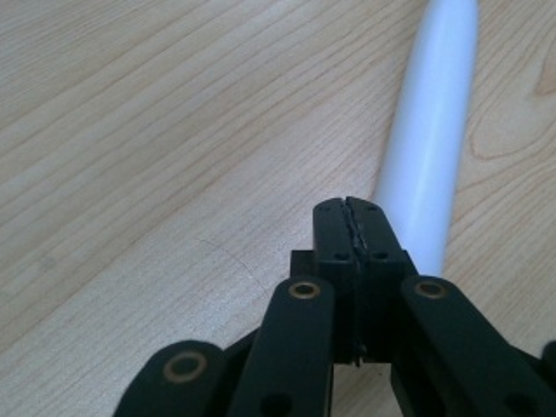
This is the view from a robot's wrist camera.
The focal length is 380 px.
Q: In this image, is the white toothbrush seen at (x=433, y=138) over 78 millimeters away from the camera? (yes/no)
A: Yes
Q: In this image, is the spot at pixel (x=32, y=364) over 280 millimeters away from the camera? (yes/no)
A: No
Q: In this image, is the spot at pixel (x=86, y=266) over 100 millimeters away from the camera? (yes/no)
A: Yes
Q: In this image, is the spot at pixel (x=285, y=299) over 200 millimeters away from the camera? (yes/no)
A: No
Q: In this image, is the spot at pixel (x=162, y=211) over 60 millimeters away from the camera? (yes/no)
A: Yes
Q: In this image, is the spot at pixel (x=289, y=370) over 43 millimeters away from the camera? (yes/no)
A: Yes
